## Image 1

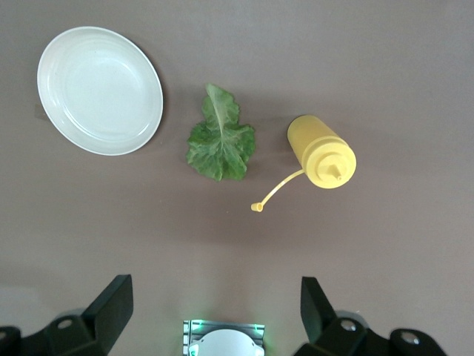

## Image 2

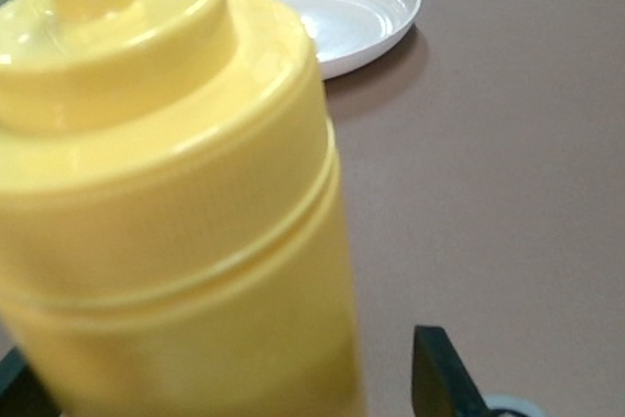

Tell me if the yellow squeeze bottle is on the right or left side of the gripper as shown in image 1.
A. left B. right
B
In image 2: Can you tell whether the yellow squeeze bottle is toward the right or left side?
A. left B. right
A
